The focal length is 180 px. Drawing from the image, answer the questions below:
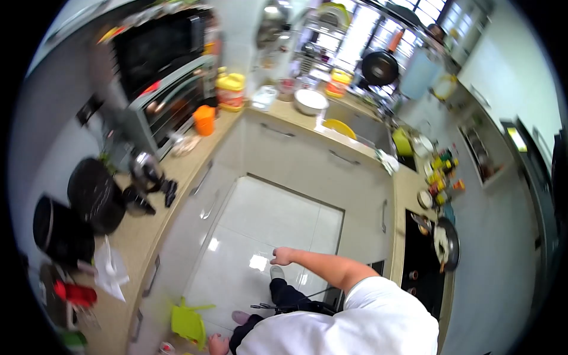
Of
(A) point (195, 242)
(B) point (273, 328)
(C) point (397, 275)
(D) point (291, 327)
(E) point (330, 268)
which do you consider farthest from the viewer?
(A) point (195, 242)

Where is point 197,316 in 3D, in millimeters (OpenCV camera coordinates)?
(-569, 906, 836)

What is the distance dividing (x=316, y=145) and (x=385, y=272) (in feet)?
2.711

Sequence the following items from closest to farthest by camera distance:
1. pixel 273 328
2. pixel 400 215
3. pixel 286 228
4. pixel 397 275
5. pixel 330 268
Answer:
pixel 273 328, pixel 330 268, pixel 397 275, pixel 400 215, pixel 286 228

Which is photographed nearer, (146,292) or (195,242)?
(146,292)

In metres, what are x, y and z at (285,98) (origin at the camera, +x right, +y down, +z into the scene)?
(0.008, -0.486, 1.049)

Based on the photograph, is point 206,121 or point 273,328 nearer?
point 273,328

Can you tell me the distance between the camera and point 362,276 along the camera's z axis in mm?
350

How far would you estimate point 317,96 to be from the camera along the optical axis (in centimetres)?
103.1

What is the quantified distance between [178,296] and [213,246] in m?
0.536

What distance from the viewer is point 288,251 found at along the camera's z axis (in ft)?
1.905

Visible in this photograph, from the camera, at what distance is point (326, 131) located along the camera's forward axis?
106.6 centimetres

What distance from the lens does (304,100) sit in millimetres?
986

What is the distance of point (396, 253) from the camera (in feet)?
2.322

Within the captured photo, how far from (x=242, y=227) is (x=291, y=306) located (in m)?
1.024

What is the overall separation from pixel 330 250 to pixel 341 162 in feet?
2.509

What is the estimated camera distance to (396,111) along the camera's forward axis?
4.035 feet

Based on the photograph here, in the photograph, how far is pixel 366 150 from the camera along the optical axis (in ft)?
3.304

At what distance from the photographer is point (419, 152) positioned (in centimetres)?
110.9

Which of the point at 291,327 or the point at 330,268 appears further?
the point at 330,268

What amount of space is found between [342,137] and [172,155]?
0.926 metres

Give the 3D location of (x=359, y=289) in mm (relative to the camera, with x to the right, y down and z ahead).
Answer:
(142, 213, 277)

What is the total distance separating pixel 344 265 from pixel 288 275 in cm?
110.9
